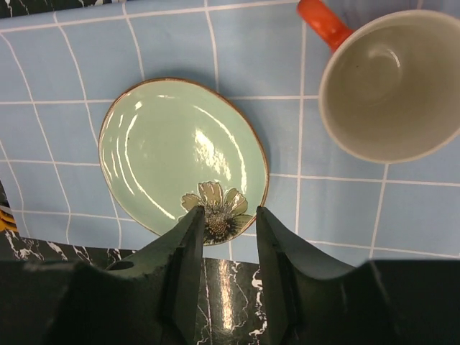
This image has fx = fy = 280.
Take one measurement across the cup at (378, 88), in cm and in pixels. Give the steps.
Actual size ~ 7.8 cm
Edges: (378, 19), (378, 162)
Apparent size = 162 - 19 = 143 px
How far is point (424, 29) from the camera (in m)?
0.158
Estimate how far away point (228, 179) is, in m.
0.313
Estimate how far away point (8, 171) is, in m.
0.417
